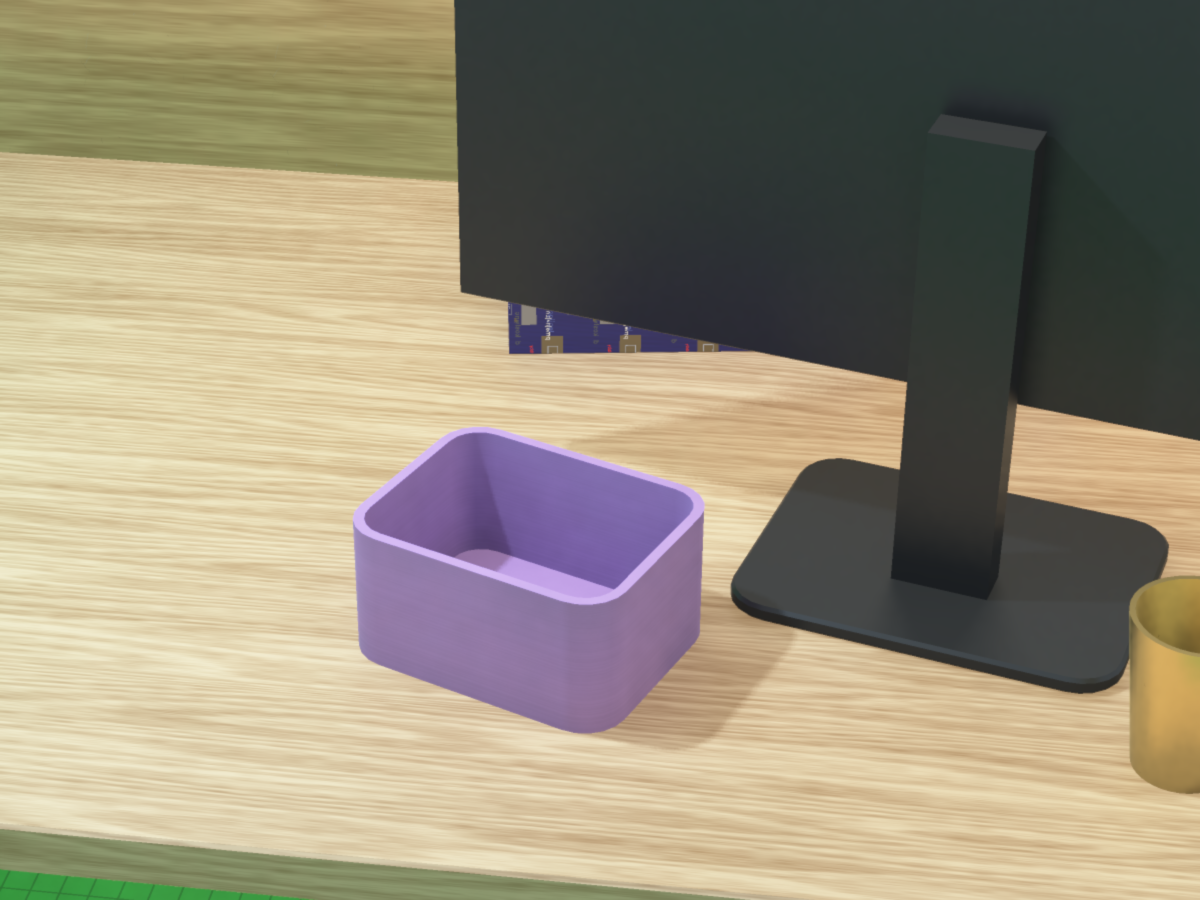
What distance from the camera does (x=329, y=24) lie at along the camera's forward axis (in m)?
1.971

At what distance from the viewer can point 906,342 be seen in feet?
4.493

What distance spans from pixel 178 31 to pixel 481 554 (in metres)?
0.719

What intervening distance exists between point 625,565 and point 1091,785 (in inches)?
11.22

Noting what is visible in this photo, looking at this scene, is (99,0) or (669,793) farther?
(99,0)

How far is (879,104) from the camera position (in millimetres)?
1307

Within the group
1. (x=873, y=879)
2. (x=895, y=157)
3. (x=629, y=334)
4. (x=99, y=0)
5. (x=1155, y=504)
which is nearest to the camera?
(x=873, y=879)

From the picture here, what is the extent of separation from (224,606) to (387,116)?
2.287 feet

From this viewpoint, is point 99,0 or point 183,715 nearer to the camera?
point 183,715

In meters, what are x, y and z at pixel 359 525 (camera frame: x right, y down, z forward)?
(-0.126, 0.039, 1.327)

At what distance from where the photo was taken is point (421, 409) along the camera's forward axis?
1.589m

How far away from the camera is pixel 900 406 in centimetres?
159.8

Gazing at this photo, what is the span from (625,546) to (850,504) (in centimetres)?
15.8

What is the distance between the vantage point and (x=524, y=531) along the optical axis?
1.430 m

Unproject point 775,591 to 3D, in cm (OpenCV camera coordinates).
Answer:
(9.7, 7.8, 140.4)

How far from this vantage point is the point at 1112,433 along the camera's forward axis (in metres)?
1.572

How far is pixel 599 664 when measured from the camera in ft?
4.226
